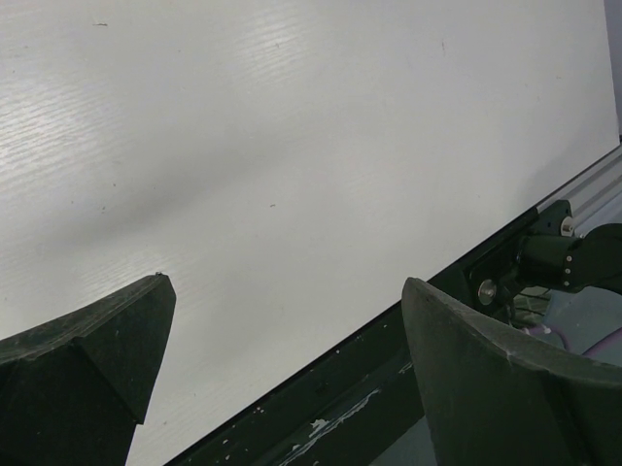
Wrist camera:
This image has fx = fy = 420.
Seen from the camera, point column 234, row 257 lies at a depth of 0.331 meters.
The camera is separated from point column 58, row 235 by 0.267 meters.
The table @ column 290, row 146 and point column 58, row 235 sit about 0.181 meters from each other.
Seen from the camera, of the table @ column 290, row 146 and point column 481, row 259 the further one is point column 481, row 259.
The distance from the camera to point column 63, row 417 is 0.081 meters.
Point column 281, row 71 appears at a camera distance of 0.335 meters.
